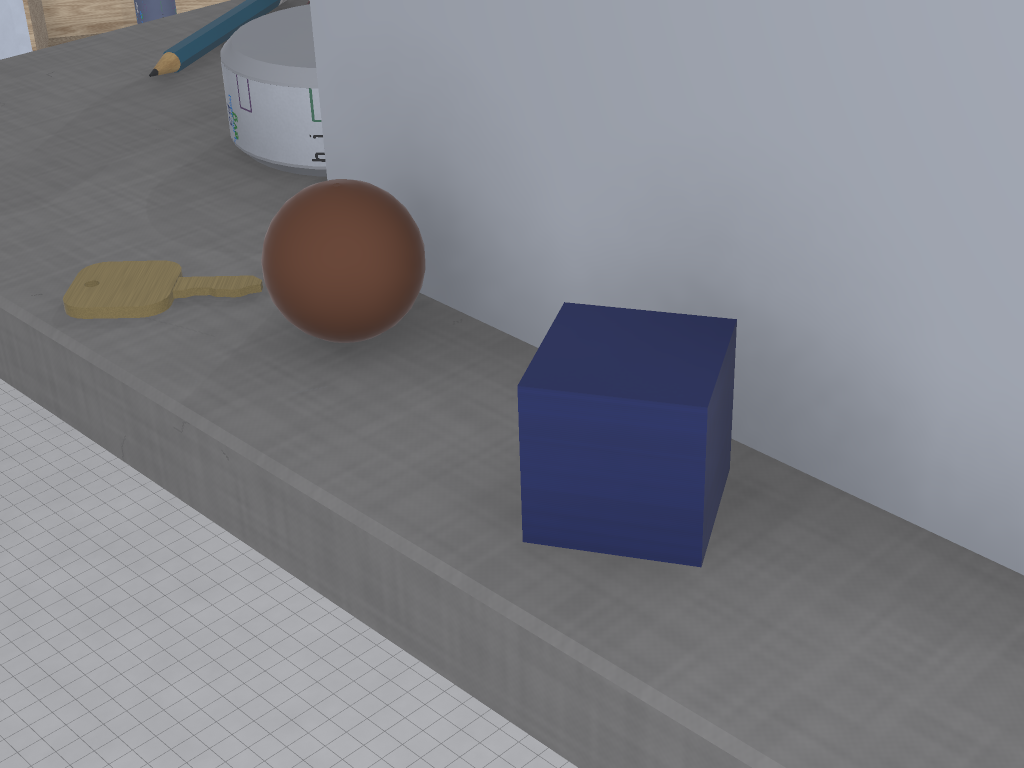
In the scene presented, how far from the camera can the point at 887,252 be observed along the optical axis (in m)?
0.277

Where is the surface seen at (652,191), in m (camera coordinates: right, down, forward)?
(0.030, -0.041, 0.316)

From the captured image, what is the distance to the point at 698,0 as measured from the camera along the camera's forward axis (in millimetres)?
288

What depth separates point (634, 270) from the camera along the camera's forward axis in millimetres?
329

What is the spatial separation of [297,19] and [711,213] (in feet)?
0.781

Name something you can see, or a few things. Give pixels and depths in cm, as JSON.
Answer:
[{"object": "key", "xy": [144, 289], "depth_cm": 39.3}, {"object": "cube", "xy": [627, 432], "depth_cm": 27.5}]

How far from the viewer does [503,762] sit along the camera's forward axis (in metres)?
1.535

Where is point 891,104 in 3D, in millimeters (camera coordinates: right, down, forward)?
(67, -49, 264)

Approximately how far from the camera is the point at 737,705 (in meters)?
0.252

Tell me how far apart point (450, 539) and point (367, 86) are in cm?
13.6

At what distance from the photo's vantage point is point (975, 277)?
26.4 centimetres

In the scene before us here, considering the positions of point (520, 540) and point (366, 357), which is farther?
point (366, 357)

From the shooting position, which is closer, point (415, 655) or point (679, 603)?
point (679, 603)

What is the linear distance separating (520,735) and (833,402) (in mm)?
1322

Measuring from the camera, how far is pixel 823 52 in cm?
27.1

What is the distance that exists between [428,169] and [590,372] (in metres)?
0.110

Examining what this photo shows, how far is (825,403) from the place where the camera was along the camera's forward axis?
30.2cm

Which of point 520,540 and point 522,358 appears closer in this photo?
point 520,540
